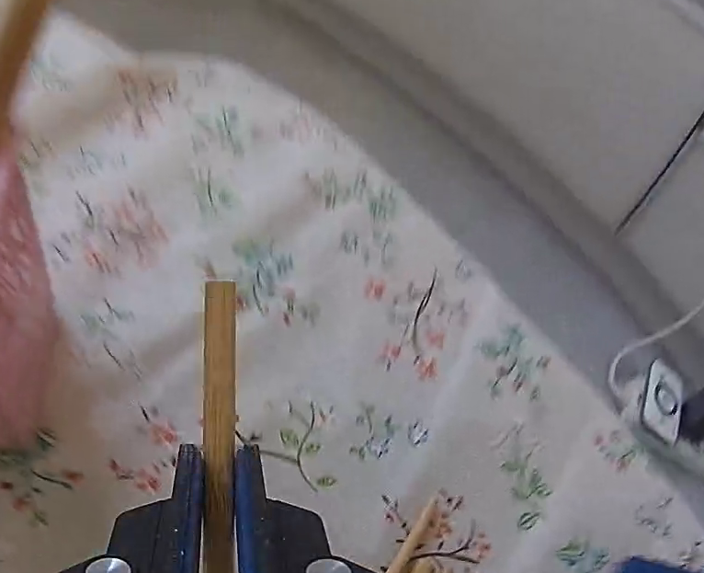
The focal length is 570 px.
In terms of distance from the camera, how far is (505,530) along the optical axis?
22.7 centimetres

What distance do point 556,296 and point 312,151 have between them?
1.610 ft

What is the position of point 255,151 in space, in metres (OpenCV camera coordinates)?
(-0.054, -0.079, 0.321)

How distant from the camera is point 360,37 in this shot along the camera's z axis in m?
0.889

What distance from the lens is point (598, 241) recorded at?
73.0 cm

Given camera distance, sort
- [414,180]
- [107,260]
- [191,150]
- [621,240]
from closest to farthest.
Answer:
1. [107,260]
2. [191,150]
3. [621,240]
4. [414,180]

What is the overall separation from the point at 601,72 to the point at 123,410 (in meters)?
0.644

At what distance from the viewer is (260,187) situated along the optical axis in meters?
0.303

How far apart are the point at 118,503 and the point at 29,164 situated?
189mm

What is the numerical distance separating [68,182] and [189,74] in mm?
130

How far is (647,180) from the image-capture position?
62.3 cm

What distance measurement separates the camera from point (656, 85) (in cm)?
55.9

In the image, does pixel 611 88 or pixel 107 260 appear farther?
pixel 611 88

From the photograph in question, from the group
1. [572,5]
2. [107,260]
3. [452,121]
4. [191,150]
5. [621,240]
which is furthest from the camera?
[452,121]

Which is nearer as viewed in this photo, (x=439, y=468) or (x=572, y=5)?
(x=439, y=468)

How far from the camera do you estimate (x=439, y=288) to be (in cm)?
29.5

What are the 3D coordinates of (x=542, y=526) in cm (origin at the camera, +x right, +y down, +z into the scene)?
(9.2, 10.5, 23.2)

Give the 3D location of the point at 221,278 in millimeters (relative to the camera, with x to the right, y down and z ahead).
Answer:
(-61, -4, 259)

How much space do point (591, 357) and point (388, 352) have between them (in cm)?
50.6

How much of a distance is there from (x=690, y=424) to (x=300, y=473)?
0.572 metres

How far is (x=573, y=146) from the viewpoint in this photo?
2.253 ft

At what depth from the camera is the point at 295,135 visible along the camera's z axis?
0.340 meters

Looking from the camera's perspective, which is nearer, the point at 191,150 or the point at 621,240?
the point at 191,150
